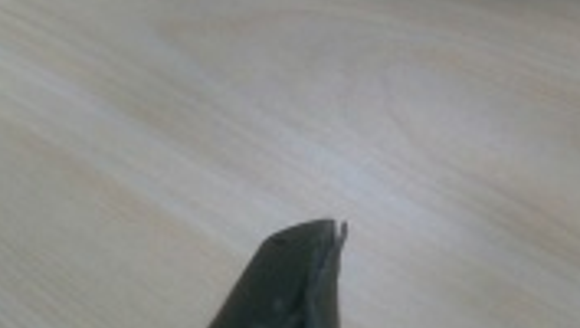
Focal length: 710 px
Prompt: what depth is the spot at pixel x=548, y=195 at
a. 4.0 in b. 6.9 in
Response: b

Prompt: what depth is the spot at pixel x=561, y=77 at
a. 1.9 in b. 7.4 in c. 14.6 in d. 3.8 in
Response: b

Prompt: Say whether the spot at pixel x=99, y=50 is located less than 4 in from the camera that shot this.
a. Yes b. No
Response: b

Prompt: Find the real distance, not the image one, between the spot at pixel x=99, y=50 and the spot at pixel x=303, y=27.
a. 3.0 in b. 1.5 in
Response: a

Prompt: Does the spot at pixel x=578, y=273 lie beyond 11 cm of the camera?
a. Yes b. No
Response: a

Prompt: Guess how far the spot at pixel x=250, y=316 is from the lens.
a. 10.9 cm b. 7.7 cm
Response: b

